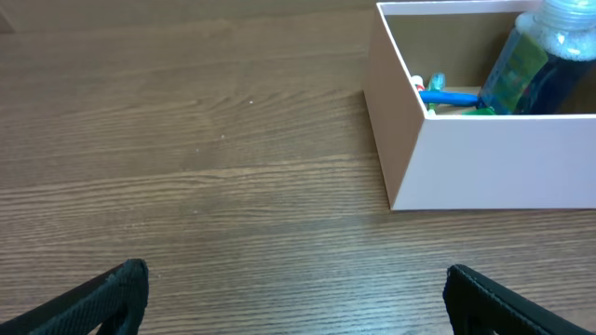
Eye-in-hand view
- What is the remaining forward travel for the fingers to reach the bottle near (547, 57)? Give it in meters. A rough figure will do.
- 0.20 m
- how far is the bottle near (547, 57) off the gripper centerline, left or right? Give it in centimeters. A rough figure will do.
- right: 21 cm
